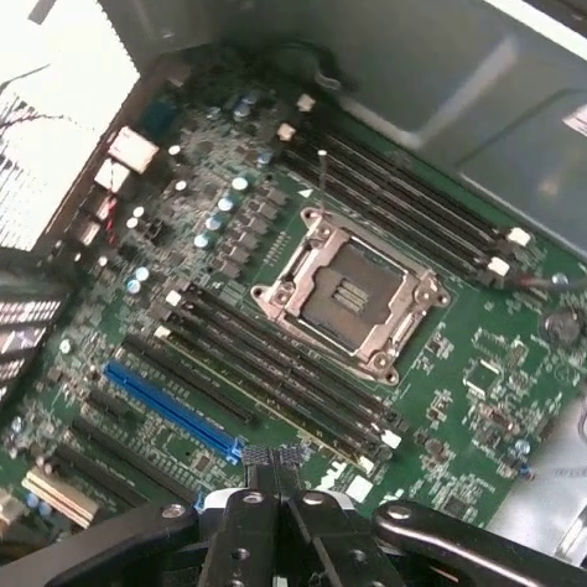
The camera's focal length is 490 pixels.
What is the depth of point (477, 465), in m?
0.29
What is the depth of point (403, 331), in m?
0.29
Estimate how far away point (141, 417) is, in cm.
30.3
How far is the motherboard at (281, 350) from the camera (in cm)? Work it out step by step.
Actual size: about 29.4 cm
Edges: (84, 268), (530, 454)
Size in the image = sqrt((530 - 84)^2 + (454 - 268)^2) = 483 px
Distance from the camera = focal length * actual size / size in the image = 490 * 29.4 / 483 = 29.8 cm
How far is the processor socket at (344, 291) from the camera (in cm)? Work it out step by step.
Actual size: about 8.5 cm
Edges: (290, 259), (413, 333)
Size in the image = sqrt((413 - 290)^2 + (333 - 259)^2) = 144 px
Distance from the camera = focal length * actual size / size in the image = 490 * 8.5 / 144 = 28.9 cm
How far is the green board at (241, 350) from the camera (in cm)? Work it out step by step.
Actual size: about 28.8 cm
Edges: (93, 266), (502, 499)
Size in the image = sqrt((502 - 93)^2 + (499 - 266)^2) = 471 px
Distance from the camera = focal length * actual size / size in the image = 490 * 28.8 / 471 = 30.0 cm
